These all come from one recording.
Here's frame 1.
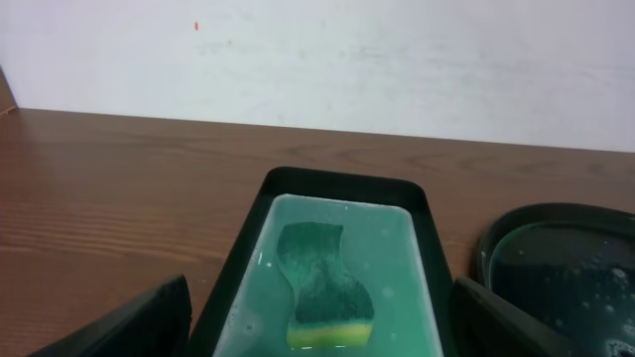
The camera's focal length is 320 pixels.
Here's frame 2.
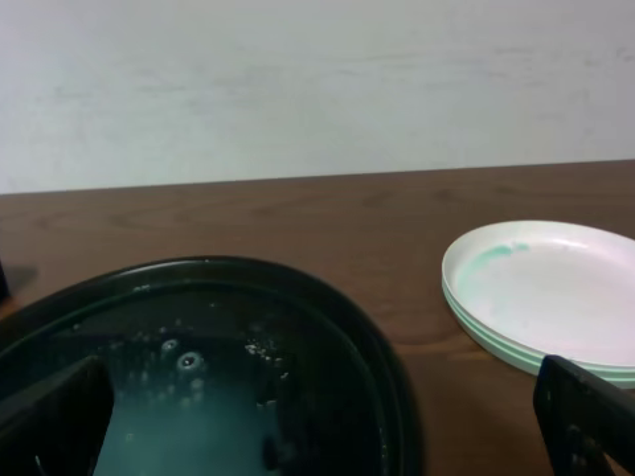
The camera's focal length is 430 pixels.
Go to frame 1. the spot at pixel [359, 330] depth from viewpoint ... 9.3 inches
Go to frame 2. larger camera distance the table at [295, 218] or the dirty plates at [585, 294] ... the table
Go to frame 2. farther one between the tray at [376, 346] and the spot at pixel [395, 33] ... the spot at pixel [395, 33]
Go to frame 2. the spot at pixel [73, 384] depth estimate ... 3.2 inches
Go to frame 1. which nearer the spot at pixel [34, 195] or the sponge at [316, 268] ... the sponge at [316, 268]
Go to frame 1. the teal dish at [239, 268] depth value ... 11.8 inches
